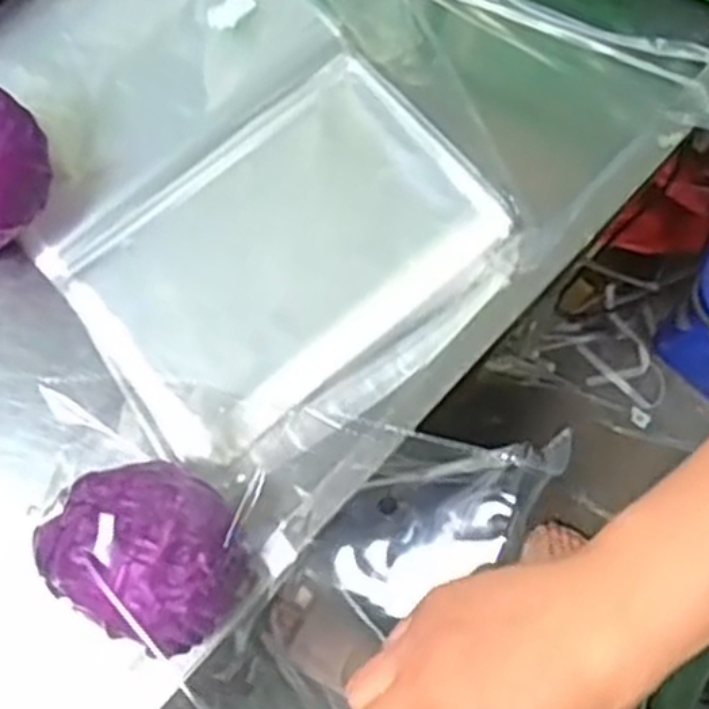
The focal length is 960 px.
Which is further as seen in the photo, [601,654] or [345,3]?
[345,3]

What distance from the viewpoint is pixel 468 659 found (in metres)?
0.355

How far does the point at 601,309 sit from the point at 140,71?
0.922 m

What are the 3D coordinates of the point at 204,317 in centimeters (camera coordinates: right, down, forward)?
(-10.0, -2.5, 63.9)

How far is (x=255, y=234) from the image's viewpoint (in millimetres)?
654

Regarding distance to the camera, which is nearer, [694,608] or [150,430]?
[694,608]

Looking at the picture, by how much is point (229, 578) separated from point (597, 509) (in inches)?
38.57

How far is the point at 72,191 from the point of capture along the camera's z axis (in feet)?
2.104

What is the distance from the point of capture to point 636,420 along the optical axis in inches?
57.43

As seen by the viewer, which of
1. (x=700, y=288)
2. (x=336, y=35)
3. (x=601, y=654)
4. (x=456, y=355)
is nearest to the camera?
(x=601, y=654)

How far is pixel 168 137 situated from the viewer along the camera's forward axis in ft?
2.153

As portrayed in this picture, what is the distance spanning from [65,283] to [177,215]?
88mm

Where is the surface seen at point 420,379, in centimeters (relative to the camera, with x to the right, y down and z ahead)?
(4.1, 1.6, 60.0)

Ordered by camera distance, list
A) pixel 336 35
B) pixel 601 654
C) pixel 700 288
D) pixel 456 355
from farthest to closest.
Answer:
1. pixel 700 288
2. pixel 336 35
3. pixel 456 355
4. pixel 601 654

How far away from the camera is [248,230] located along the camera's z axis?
654 mm

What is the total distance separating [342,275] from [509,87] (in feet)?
1.157

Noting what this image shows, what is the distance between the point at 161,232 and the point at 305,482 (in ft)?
0.650

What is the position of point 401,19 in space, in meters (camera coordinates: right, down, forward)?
(0.034, -0.243, 0.701)

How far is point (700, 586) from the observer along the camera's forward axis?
1.169 ft

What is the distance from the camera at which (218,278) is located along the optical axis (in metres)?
0.646

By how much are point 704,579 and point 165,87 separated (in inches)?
19.10

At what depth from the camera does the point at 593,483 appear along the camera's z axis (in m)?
1.412

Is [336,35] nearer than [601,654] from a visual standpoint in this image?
No
